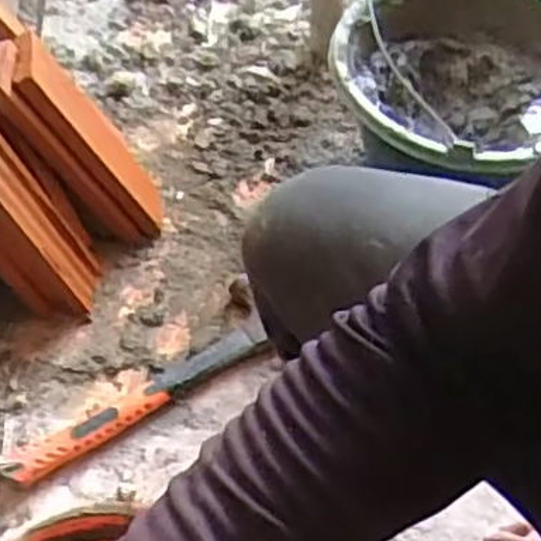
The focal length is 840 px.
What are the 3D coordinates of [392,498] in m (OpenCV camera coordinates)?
(0.060, 0.112, 0.406)

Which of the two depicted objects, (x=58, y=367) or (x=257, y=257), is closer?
(x=257, y=257)

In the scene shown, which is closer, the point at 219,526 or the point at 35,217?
the point at 219,526

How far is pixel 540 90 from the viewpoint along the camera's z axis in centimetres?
91.7

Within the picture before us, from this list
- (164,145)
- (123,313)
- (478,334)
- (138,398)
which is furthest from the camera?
(164,145)

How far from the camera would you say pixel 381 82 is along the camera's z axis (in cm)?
91.9

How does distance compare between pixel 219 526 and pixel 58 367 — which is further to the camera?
pixel 58 367

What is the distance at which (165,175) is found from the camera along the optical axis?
100.1 cm

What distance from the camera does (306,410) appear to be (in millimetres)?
390

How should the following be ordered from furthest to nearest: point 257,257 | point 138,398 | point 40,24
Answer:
point 40,24 → point 138,398 → point 257,257

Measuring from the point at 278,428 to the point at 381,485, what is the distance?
2.28 inches

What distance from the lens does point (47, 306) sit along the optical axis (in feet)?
2.848

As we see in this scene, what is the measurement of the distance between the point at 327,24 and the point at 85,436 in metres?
0.660

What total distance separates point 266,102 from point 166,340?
358 mm

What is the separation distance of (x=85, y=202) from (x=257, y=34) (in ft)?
1.332

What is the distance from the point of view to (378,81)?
0.916 metres

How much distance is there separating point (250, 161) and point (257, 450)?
663mm

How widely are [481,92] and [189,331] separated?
400mm

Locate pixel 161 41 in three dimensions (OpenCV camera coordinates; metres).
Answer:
(-0.140, -0.290, 1.141)

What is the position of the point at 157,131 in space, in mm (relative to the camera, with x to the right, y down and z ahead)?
(-136, -163, 1047)

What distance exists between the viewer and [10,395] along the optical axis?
817 millimetres

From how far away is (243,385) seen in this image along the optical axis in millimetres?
827

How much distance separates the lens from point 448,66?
3.096ft
